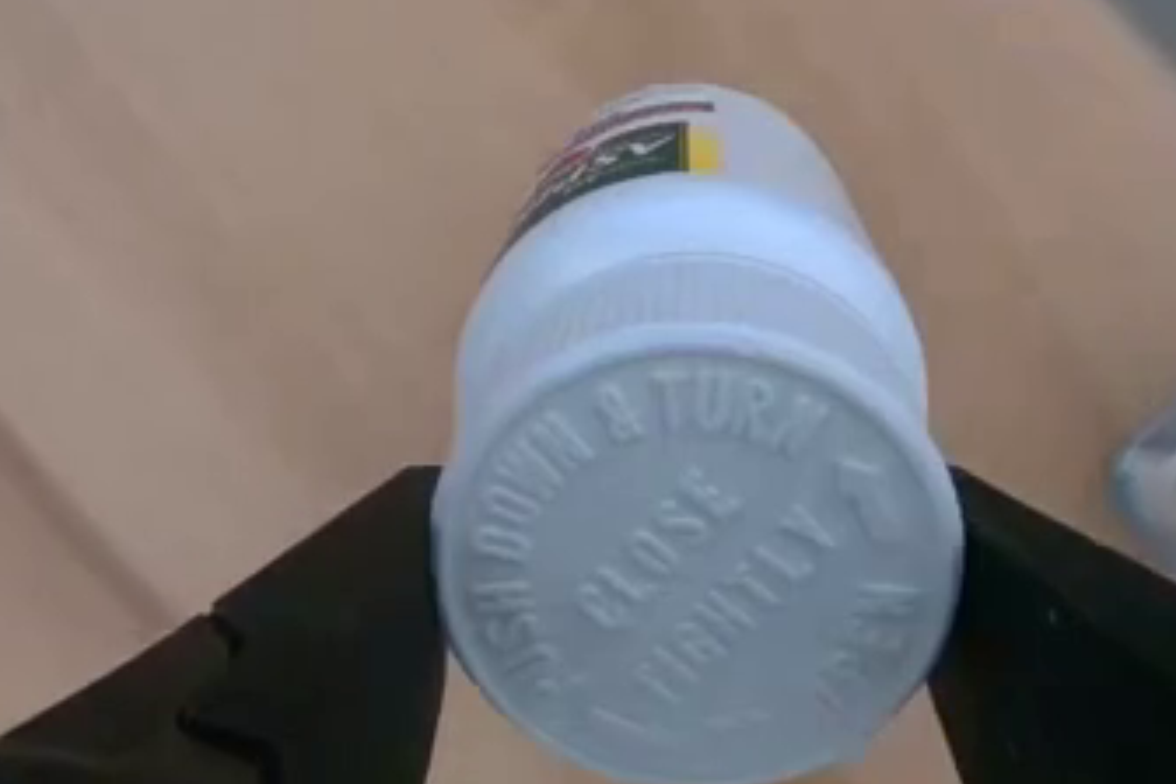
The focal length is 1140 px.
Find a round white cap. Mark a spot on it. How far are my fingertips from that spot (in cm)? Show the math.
Where the fingertips would meet: pixel (690, 508), depth: about 10.9 cm
Round white cap: pixel (698, 498), depth: about 8.5 cm
Ahead = object depth - fingertip depth = 8.5 - 10.9 = -2.4 cm
Right of the fingertips: about -0.2 cm
Down from the fingertips: about -0.5 cm
Straight-line distance = sqrt(ahead^2 + right^2 + down^2) = sqrt((-2.4)^2 + (-0.2)^2 + (-0.5)^2) = 2.5 cm
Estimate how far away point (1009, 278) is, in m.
0.200
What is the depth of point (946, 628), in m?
0.091
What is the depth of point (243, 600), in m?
0.076
